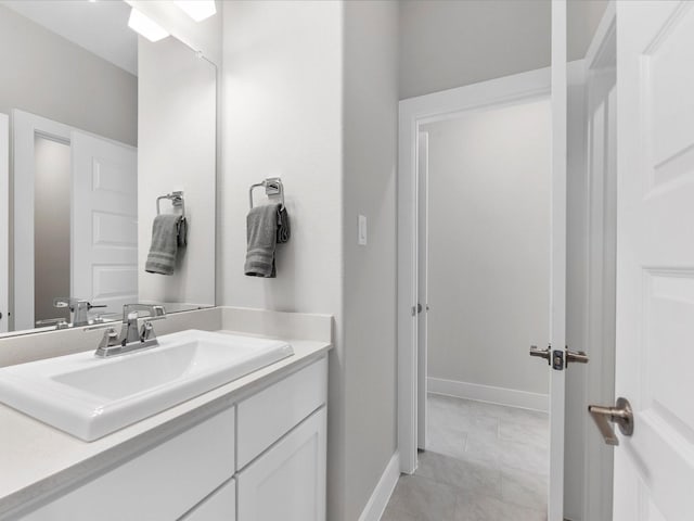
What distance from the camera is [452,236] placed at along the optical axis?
9.64ft

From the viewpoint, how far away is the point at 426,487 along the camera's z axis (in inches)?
68.9

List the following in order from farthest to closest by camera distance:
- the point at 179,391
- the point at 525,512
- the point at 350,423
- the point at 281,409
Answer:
the point at 525,512
the point at 350,423
the point at 281,409
the point at 179,391

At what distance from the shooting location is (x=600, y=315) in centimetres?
135

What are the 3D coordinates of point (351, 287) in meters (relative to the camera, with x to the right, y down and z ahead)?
(0.02, 0.10, 1.28)

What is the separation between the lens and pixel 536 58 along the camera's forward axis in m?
1.57

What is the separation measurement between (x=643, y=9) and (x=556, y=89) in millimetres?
473

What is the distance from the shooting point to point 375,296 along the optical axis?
1533mm

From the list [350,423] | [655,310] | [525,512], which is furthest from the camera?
[525,512]

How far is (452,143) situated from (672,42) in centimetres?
256

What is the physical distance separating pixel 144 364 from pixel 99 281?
1.14ft

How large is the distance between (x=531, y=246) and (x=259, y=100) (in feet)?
7.62

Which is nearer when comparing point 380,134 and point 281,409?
point 281,409

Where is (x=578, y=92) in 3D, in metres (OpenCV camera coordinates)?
(1.02, -0.74, 1.45)

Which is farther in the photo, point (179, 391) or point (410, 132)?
point (410, 132)

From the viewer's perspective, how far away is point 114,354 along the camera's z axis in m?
0.91

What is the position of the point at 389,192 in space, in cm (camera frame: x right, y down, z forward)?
(23, -36, 173)

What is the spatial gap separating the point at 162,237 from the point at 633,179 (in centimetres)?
143

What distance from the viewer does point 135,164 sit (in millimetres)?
1184

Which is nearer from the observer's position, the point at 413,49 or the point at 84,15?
the point at 84,15

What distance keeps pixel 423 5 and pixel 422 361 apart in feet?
6.81

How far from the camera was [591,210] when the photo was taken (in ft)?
4.57

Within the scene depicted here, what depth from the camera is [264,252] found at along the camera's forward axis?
1.24m
